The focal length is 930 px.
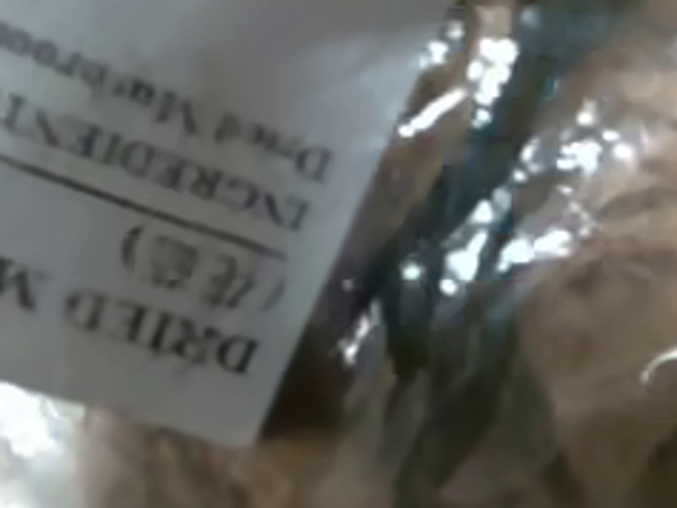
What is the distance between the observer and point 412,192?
0.285 feet

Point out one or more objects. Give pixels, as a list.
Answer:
- clear dried-mushroom bag (607, 361)

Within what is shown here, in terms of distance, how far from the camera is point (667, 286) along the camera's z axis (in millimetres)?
89

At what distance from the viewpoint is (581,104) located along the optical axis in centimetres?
8.5

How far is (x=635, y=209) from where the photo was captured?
0.287 ft

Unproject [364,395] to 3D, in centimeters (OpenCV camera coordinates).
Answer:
(0.3, 1.4, 9.3)

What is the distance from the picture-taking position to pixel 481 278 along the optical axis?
89mm

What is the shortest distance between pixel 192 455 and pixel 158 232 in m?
0.03

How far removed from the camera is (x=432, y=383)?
93 millimetres

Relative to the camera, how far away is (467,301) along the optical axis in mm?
91

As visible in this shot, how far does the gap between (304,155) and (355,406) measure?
0.090 ft

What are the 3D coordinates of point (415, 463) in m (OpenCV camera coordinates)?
(0.008, 0.021, 0.092)

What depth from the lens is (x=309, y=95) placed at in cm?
7.9

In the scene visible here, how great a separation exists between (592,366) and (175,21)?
5.1 centimetres
